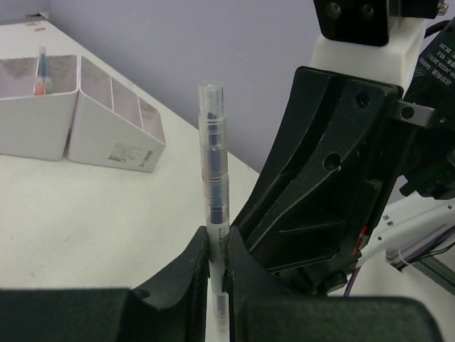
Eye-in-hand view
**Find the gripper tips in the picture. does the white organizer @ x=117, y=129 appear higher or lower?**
higher

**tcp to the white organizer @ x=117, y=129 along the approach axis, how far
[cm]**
30.8 centimetres

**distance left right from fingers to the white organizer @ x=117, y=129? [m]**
0.165 metres left

